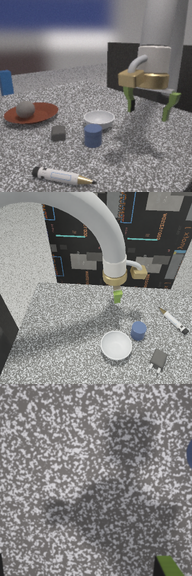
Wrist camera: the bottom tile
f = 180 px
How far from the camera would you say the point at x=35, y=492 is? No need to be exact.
17 cm
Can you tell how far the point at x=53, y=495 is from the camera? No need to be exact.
17 cm
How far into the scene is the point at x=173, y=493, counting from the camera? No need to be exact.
17 cm
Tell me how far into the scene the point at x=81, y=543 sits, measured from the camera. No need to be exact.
18 cm
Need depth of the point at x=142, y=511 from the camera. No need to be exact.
17 cm
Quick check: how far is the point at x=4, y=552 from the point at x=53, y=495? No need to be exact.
8 cm
